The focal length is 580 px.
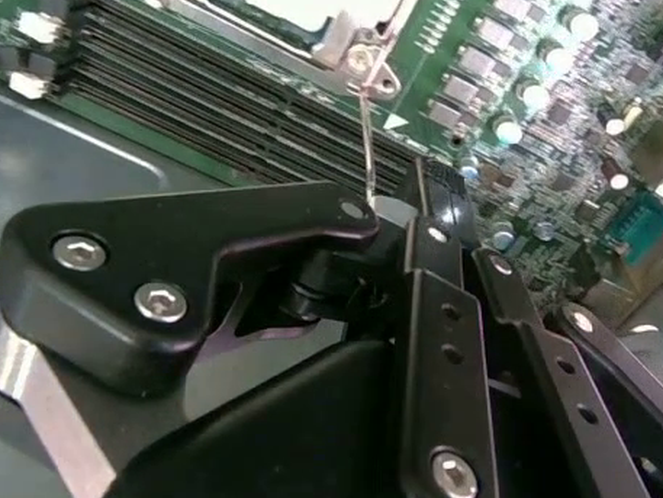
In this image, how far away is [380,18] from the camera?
0.575ft

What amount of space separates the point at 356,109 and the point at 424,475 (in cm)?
15.5

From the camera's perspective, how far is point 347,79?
19.1 centimetres

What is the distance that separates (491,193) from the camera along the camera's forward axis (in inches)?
8.26

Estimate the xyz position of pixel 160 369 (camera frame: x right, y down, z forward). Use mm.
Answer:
(-21, 15, 72)

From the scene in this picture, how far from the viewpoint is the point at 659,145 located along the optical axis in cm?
18.1

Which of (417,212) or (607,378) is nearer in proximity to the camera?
(607,378)

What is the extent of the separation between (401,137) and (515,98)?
4.2cm

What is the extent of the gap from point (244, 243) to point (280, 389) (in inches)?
1.05

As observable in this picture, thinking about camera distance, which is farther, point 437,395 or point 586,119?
point 586,119

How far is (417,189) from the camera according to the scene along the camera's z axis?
144 mm

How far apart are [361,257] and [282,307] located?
0.058 feet

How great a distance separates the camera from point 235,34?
187 mm

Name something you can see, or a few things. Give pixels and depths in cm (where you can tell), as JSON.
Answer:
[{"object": "cpu cover", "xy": [356, 26], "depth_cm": 17.7}, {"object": "thin wire locking lever", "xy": [366, 135]}]

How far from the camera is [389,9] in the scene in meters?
0.173

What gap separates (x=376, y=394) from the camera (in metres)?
0.081

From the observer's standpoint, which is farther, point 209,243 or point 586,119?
point 586,119

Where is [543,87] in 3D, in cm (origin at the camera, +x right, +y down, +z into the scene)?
(6.8, -5.2, 17.8)
